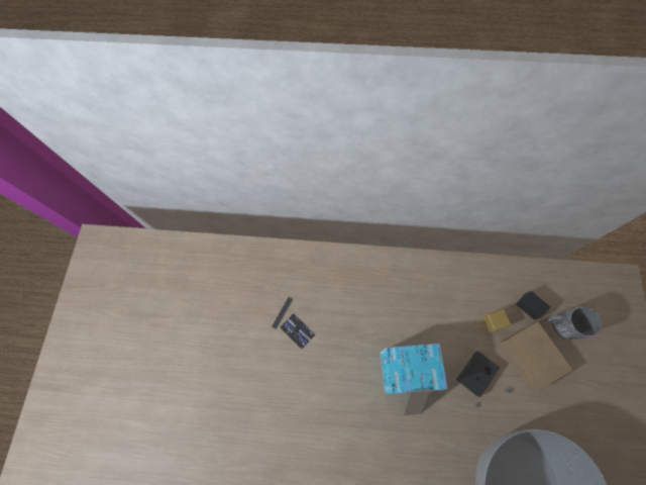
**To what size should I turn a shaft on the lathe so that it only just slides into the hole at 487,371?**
around 2.2 cm

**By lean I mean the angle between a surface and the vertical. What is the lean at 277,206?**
around 0°

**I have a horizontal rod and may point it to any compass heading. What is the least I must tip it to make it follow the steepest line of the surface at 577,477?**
around 76°

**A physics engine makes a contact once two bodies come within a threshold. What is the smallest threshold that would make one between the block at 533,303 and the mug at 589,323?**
around 1.3 cm

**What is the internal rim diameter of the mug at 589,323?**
around 7.0 cm

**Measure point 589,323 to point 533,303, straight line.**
around 14.3 cm

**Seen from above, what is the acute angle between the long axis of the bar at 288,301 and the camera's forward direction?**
around 32°

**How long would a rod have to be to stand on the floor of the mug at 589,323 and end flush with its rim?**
around 8.1 cm

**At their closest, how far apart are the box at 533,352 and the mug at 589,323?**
around 3.0 cm

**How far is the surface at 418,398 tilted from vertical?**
around 22°

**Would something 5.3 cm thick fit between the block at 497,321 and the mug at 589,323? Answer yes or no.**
yes

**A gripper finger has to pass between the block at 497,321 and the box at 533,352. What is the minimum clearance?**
around 2.4 cm

